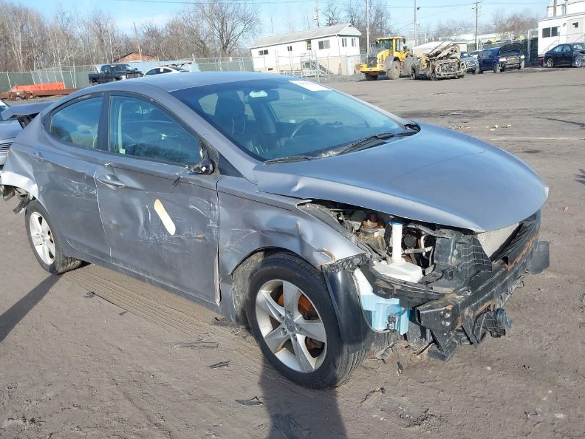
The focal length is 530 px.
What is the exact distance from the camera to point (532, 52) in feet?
151

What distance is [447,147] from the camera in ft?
11.7

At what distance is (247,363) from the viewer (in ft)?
11.4

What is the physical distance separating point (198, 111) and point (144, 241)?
1024 mm

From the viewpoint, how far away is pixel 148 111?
3822 millimetres

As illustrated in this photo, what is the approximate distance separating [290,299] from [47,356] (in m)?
1.97

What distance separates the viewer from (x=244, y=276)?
10.9ft

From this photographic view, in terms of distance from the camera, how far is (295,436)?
2780 millimetres

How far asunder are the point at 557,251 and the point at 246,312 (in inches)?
119

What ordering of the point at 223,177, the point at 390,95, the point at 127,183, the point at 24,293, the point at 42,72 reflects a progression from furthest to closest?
1. the point at 42,72
2. the point at 390,95
3. the point at 24,293
4. the point at 127,183
5. the point at 223,177

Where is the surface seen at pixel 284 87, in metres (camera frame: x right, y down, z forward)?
(-0.06, -1.05, 4.24)

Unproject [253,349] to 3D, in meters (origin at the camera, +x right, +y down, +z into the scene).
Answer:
(-0.27, 0.89, 3.62)

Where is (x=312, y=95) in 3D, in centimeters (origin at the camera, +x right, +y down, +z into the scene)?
(17, -102, 437)

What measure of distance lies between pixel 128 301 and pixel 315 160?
230cm

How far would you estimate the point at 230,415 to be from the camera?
299 centimetres

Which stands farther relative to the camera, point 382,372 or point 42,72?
point 42,72

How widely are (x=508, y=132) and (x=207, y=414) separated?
9797 millimetres

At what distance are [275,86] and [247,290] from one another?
1.75 metres

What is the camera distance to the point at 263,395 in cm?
314

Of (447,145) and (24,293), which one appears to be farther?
(24,293)

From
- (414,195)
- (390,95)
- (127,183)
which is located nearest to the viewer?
(414,195)

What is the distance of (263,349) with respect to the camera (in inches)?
132
